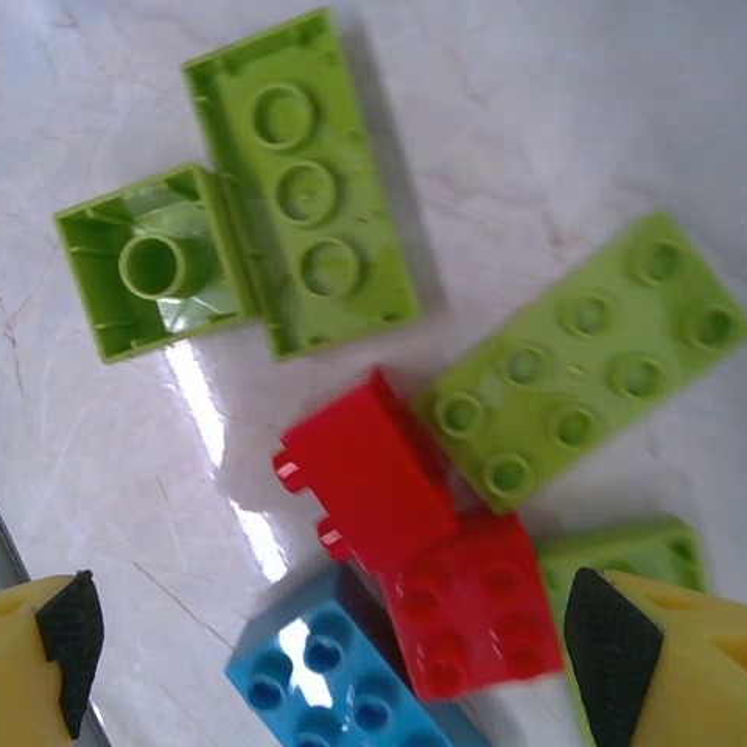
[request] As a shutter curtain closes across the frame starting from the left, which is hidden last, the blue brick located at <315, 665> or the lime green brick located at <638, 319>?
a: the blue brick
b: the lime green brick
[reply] b
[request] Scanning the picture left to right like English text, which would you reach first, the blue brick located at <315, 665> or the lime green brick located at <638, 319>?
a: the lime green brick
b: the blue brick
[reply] b
